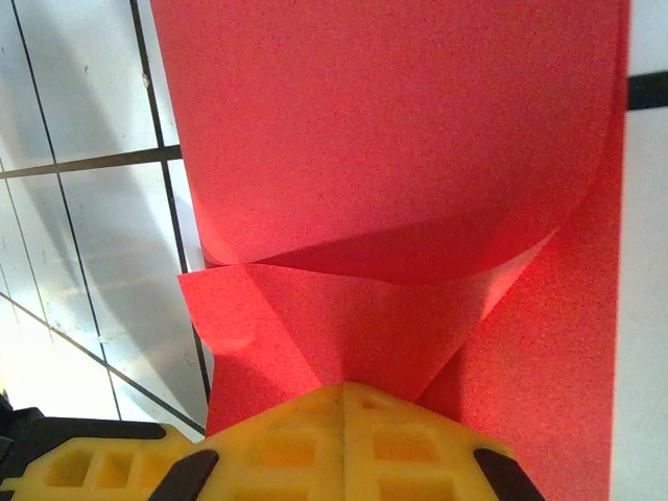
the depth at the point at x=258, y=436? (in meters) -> 0.069
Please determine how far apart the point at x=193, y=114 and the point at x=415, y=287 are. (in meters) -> 0.072
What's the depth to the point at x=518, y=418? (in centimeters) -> 6.8
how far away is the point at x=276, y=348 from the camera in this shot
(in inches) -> 4.1
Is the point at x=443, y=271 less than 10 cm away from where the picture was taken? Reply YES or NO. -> YES
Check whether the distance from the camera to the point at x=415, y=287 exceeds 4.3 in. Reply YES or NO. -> NO
